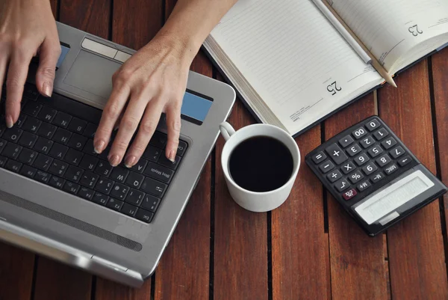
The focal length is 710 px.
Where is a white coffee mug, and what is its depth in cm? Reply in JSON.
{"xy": [254, 196], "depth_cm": 81.8}
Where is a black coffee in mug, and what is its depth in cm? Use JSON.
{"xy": [260, 164], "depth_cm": 83.9}
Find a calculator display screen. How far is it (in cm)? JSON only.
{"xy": [393, 196], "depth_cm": 86.1}
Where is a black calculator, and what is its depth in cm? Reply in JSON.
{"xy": [373, 174], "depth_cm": 87.3}
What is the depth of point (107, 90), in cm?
91.8
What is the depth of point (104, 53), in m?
0.941
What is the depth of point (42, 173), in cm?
86.3
